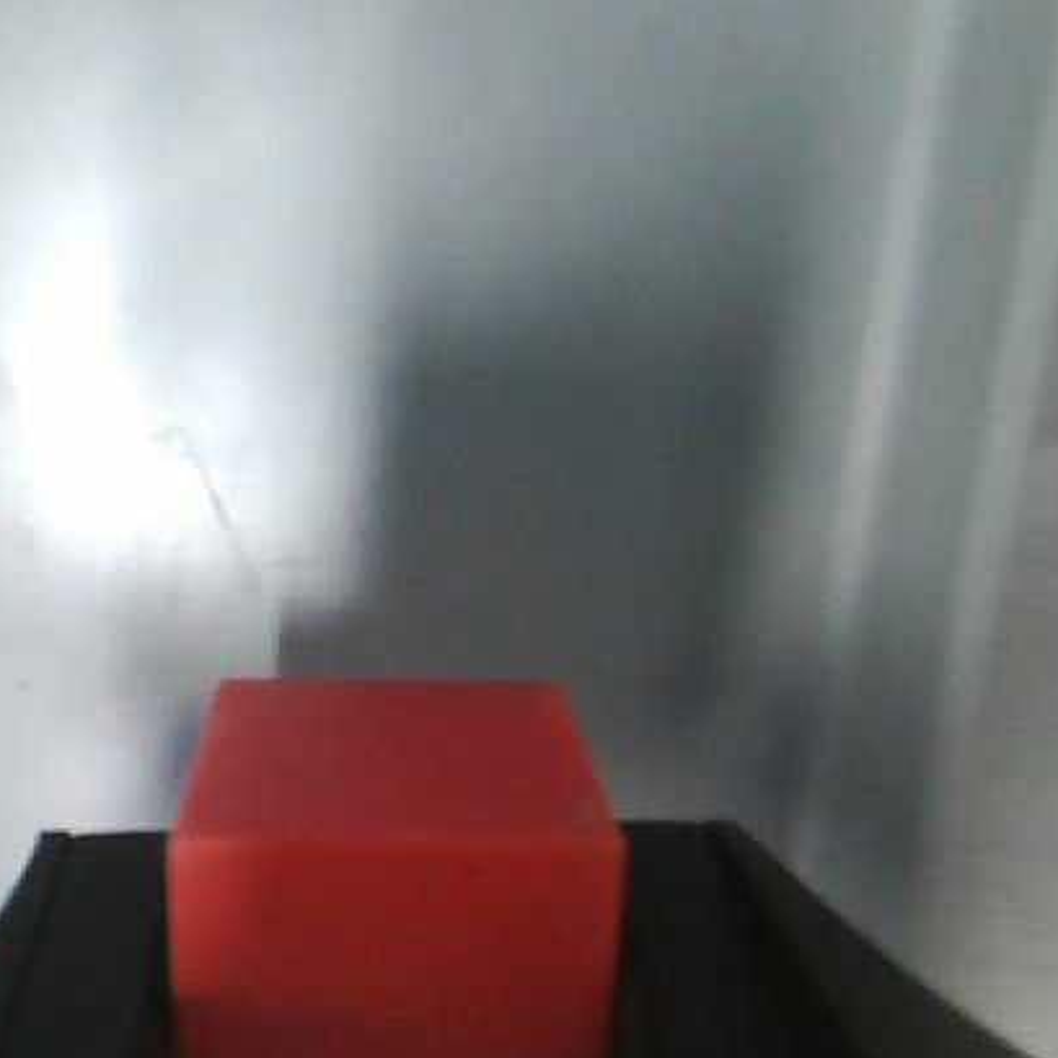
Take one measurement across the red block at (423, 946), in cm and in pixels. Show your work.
Actual size ≈ 3.2 cm
Opposite edges: (172, 946), (616, 946)
Apparent size = 616 − 172 = 444 px
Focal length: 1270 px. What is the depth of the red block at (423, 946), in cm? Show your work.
Depth = focal length × actual size ÷ apparent size = 1270 × 3.2 ÷ 444 = 9.2 cm
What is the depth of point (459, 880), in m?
0.092
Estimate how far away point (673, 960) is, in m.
0.092
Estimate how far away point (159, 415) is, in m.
0.152
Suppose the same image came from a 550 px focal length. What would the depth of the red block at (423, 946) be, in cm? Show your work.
Depth = focal length × actual size ÷ apparent size = 550 × 3.2 ÷ 444 = 4.0 cm
